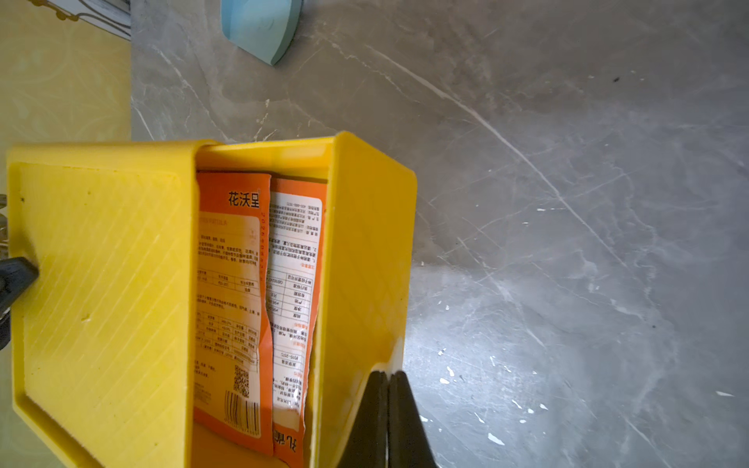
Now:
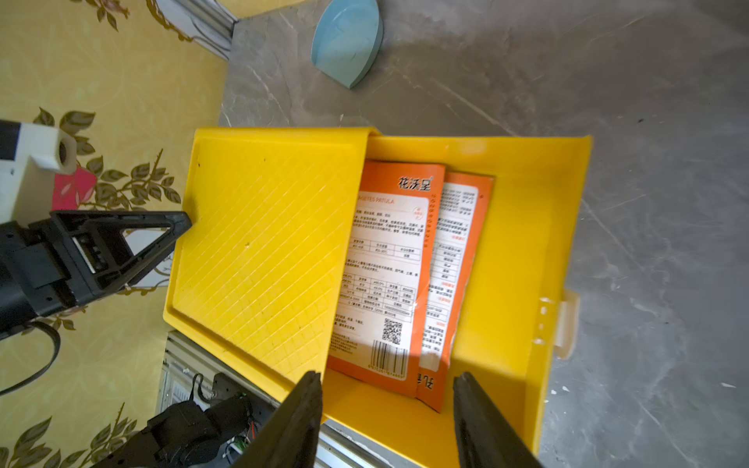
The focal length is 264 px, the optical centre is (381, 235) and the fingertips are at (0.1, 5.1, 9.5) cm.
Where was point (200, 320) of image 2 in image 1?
[55, 414]
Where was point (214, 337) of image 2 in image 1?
[67, 440]
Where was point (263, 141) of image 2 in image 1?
[84, 165]
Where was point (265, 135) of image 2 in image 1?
[87, 157]
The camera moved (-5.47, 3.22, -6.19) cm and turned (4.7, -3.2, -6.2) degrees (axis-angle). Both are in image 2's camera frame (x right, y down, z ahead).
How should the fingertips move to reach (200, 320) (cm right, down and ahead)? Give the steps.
Same point in image 1: (55, 414)
Lens distortion: small
Without the rotation = (55, 414) rotated by (-4.7, 3.2, 6.2) degrees = (56, 398)
Parallax in x = 56 − 200 = -144 px
Pixels from centre = 56 − 381 = -325 px
Depth = (focal length × move right − pixels from centre × move ahead) / parallax = (264 × (-5.47) − (-325) × (-6.19)) / (-144) = (-1444.08 − 2011.75) / (-144) = -3455.83 / (-144) = 24.0 cm
Right of the camera ≈ -16.6 cm
Down from the camera ≈ 7.3 cm
From the fingertips = (right, down, depth) − fingertips = (-16.6, 7.3, 24.0) − (0.1, 5.1, 9.5) = (-16.7, 2.2, 14.5) cm
Between the fingers? no
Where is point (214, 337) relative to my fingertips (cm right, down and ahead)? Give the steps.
Same point in image 1: (67, 440)
Lens distortion: small
Without the rotation = (67, 440) rotated by (-4.7, 3.2, 6.2) degrees = (62, 426)
Parallax in x = 62 − 214 = -152 px
Pixels from centre = 62 − 381 = -319 px
Depth = (focal length × move right − pixels from centre × move ahead) / parallax = (264 × (-5.47) − (-319) × (-6.19)) / (-152) = (-1444.08 − 1974.61) / (-152) = -3418.69 / (-152) = 22.5 cm
Right of the camera ≈ -14.4 cm
Down from the camera ≈ 8.1 cm
From the fingertips = (right, down, depth) − fingertips = (-14.4, 8.1, 22.5) − (0.1, 5.1, 9.5) = (-14.5, 3.0, 13.0) cm
Between the fingers? no
